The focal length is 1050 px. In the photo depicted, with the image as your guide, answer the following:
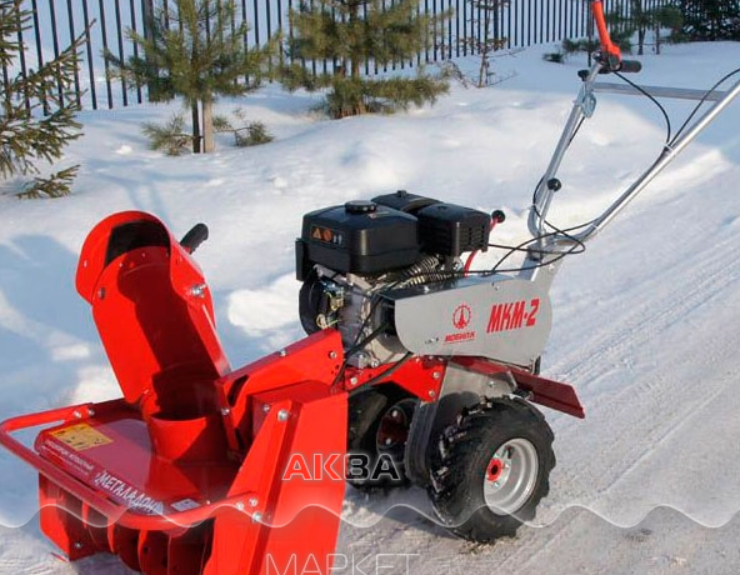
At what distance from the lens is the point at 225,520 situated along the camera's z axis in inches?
115

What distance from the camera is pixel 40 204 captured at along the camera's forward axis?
277 inches

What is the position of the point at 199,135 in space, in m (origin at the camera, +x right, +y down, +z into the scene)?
(-1.42, -1.27, 8.80)

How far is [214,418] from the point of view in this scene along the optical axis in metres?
3.27

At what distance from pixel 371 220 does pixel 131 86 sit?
19.7ft

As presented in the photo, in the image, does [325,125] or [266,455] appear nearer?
[266,455]

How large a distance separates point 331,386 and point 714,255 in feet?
14.3

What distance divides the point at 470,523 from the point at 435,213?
1083mm

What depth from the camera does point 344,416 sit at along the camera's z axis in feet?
10.3

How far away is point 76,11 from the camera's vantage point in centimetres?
1645

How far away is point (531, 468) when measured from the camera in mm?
3826

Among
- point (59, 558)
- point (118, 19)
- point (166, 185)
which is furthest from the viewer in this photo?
point (118, 19)

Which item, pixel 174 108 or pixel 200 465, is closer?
pixel 200 465

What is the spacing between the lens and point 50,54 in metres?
13.0

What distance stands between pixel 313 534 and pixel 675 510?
5.25ft

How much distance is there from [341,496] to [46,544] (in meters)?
1.21

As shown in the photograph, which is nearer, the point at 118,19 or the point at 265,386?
the point at 265,386

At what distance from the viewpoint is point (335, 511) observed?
3.13 m

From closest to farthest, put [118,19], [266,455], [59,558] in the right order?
1. [266,455]
2. [59,558]
3. [118,19]

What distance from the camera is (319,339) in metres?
3.31

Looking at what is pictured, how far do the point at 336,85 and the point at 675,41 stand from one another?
870 cm

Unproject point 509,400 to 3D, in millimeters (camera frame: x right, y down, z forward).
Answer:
(500, 406, 3778)

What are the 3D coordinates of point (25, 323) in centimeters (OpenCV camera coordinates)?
(-177, 18, 541)
